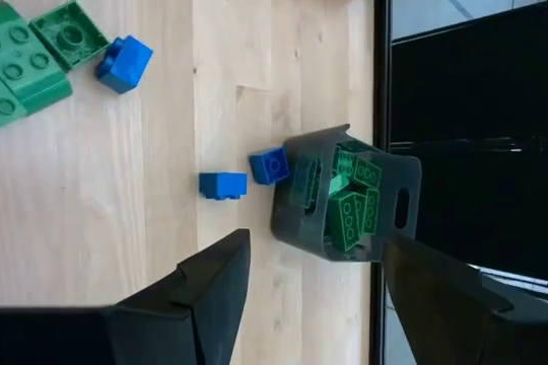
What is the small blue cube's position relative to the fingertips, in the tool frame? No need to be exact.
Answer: Left 127mm, up 56mm and forward 150mm
